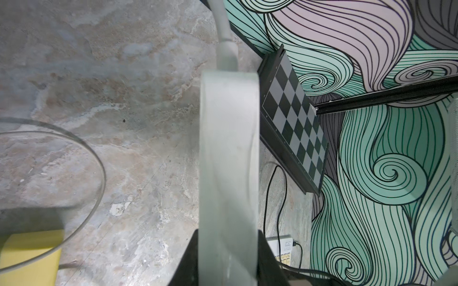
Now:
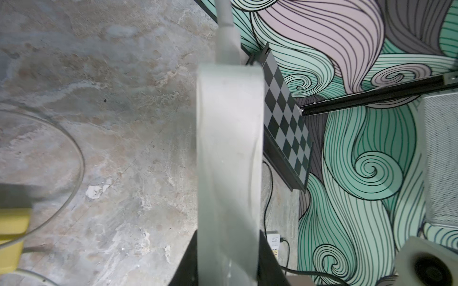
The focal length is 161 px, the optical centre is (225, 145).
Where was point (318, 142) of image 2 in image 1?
[333, 142]
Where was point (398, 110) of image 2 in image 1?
[424, 110]
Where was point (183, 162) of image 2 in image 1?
[198, 174]
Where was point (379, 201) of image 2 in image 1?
[399, 206]
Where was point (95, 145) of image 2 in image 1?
[116, 165]
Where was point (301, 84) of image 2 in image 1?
[316, 83]
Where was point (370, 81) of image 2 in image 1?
[393, 79]
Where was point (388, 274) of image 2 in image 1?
[407, 281]
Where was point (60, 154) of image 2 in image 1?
[86, 177]
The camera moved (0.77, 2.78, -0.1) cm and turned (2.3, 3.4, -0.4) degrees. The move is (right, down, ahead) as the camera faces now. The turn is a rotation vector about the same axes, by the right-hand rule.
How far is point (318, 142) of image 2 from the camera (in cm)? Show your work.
In image 1: (333, 142)
Lens distortion: small
Corrected for the turn = (333, 142) rotated by (-2.3, -3.4, 0.4) degrees = (320, 149)
Parallax in y = 149 - 142 = 7 px, too small to triangulate
Estimated depth ~ 60.7 cm
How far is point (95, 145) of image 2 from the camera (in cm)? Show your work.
In image 1: (116, 165)
Lens distortion: small
Corrected for the turn = (116, 165) rotated by (-2.3, -3.4, 0.4) degrees = (101, 172)
Parallax in y = 172 - 145 = 27 px
Pixels from centre = 172 - 145 = 27 px
Depth = (focal length * move down - pixels from centre * move ahead) / parallax = (161 * 2.78 - 27 * (-0.1)) / 27 = (447.58 - (-2.7)) / 27 = 450.28 / 27 = 16.7 cm
